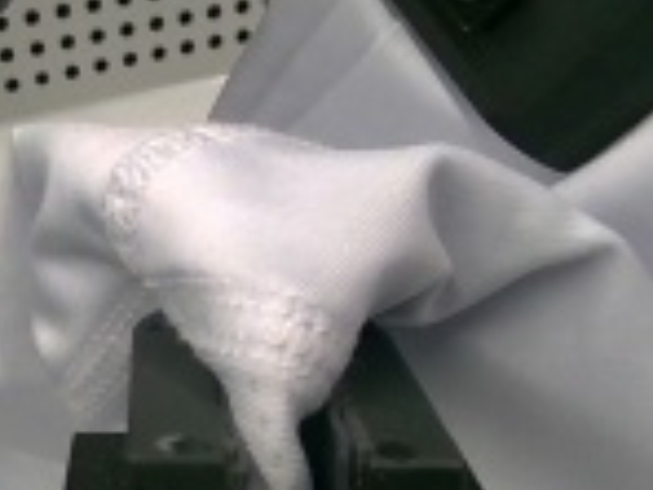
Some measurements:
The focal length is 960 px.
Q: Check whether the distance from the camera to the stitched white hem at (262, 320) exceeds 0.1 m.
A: No.
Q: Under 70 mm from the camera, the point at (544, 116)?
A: No.
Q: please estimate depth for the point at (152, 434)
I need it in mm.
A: 78 mm.
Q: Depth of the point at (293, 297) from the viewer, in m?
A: 0.086 m.
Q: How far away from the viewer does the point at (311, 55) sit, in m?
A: 0.123 m.
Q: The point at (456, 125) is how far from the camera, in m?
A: 0.108 m.
